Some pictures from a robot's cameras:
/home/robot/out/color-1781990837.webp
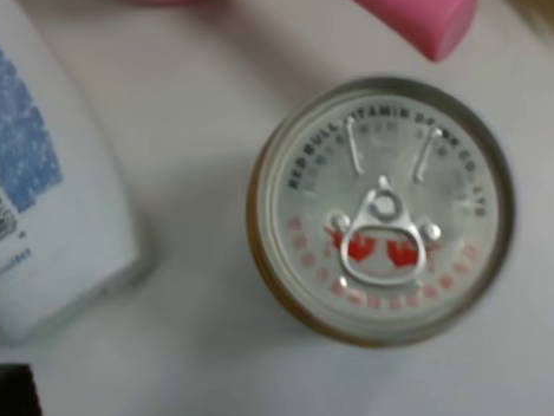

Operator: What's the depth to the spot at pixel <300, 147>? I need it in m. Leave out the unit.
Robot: 0.160
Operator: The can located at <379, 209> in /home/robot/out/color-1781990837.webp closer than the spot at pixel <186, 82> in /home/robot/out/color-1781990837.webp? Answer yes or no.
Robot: yes
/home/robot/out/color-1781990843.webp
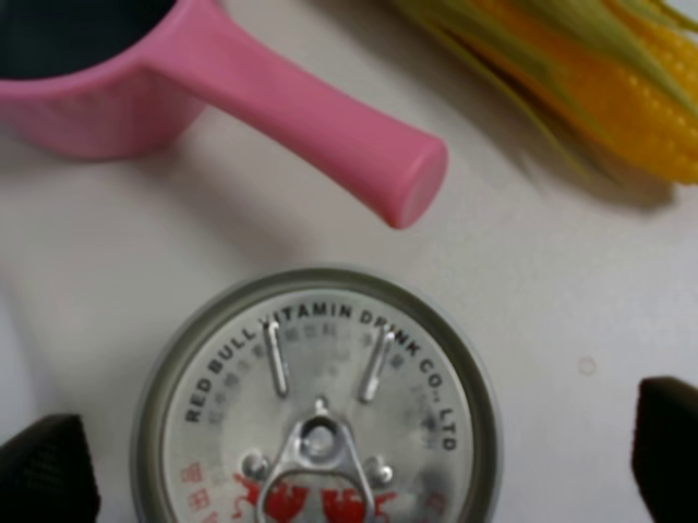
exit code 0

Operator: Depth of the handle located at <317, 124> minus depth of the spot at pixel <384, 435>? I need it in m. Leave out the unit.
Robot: 0.022
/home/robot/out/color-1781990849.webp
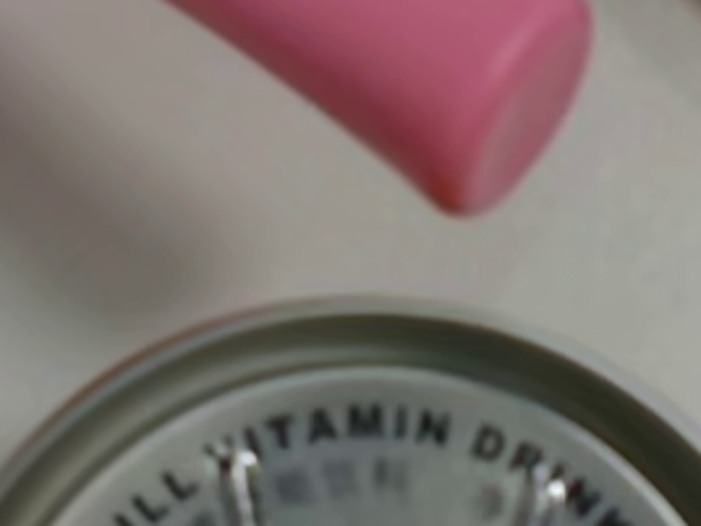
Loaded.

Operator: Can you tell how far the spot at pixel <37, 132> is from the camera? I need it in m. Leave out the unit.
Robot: 0.181
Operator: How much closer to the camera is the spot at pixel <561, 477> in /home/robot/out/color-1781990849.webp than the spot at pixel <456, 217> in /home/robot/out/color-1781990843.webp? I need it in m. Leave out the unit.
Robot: 0.097
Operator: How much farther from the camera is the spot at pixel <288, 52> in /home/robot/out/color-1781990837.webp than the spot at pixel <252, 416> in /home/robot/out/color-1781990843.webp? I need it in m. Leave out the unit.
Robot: 0.137
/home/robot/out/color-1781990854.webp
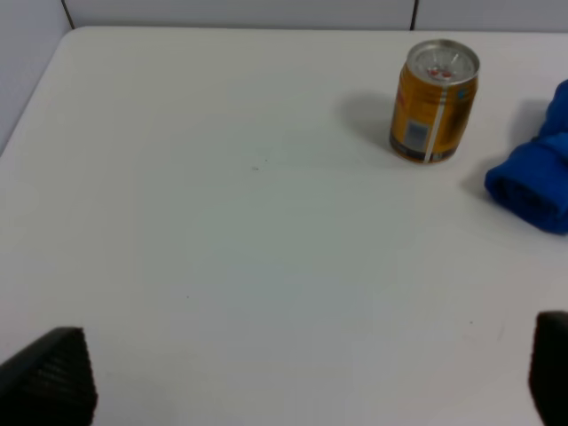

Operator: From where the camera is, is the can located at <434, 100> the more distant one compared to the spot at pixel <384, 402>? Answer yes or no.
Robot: yes
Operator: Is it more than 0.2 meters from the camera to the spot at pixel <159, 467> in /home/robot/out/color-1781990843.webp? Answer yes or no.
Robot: no
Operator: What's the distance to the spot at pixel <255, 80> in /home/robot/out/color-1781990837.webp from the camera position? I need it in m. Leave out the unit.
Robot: 0.242
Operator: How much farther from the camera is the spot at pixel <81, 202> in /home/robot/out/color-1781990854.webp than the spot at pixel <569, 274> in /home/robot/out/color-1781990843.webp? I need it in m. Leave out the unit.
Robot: 0.270
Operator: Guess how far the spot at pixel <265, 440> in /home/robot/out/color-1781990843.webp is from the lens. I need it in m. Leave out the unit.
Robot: 0.107
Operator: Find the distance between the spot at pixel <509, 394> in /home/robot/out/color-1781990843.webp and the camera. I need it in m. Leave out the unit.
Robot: 0.188
